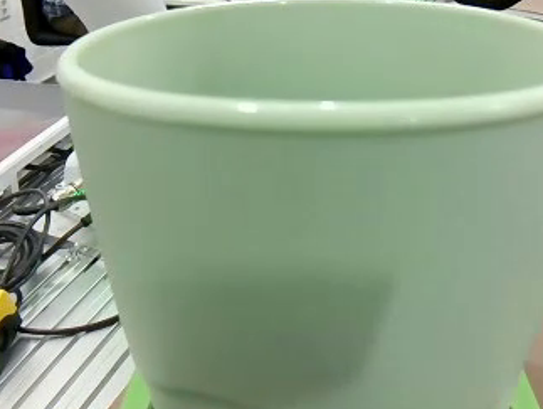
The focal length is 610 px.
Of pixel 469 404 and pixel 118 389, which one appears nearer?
pixel 469 404

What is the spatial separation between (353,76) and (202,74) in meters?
0.030

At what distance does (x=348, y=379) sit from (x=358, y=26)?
7.2cm

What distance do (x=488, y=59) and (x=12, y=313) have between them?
1.856ft

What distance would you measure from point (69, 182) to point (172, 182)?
2.359 feet

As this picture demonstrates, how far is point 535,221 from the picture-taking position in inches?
2.57

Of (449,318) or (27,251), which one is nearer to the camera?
(449,318)

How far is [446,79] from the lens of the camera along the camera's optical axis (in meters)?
0.110

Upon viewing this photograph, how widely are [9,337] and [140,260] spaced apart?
56.1 centimetres

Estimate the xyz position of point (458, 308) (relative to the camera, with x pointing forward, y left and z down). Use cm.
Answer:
(6.7, -2.1, 1.2)

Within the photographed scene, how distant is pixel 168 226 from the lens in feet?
0.214

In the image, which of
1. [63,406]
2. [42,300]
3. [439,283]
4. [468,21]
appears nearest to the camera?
[439,283]

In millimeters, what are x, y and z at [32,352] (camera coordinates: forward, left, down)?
(570, 243, 149)

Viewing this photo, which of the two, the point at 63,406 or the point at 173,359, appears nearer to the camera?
the point at 173,359

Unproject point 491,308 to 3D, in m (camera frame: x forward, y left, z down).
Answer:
(0.069, -0.026, 0.013)

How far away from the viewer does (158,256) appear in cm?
6.9

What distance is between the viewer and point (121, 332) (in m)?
0.600

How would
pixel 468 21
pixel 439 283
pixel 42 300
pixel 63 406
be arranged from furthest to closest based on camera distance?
pixel 42 300
pixel 63 406
pixel 468 21
pixel 439 283

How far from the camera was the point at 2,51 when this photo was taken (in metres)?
2.370

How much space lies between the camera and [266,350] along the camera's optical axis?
6.9cm

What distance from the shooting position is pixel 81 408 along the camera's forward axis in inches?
20.25

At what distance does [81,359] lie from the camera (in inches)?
22.26
